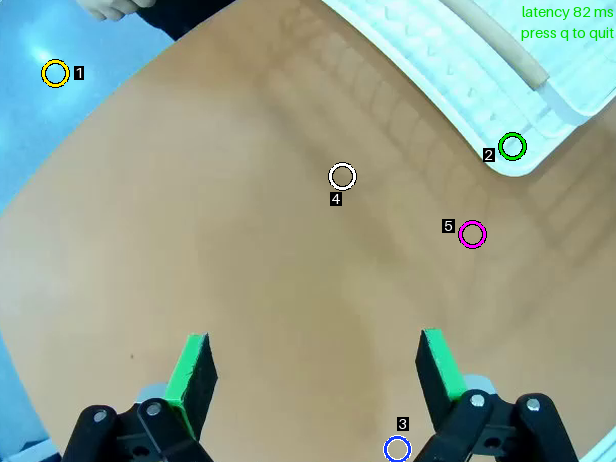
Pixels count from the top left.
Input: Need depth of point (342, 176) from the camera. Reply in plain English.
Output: Roughly 30.5 cm from the viewpoint.
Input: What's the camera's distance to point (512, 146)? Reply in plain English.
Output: Roughly 28.6 cm.
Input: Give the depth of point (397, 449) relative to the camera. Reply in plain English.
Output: I'd estimate 26.8 cm.
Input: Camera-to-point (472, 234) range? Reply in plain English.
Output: Roughly 28.4 cm.
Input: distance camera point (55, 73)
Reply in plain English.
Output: The depth is 128.4 cm.
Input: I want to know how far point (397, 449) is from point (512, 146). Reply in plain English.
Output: Close to 28.1 cm.
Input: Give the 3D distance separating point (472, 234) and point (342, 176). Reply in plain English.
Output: My estimate is 11.9 cm.
